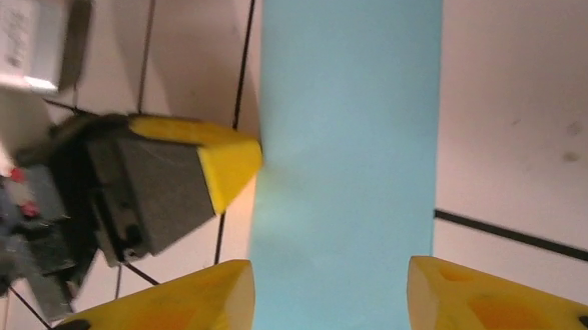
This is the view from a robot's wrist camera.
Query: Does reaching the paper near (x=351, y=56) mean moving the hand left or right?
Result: right
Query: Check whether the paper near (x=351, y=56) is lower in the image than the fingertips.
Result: No.
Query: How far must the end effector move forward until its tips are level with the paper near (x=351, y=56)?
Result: That'd be 0.113 m.
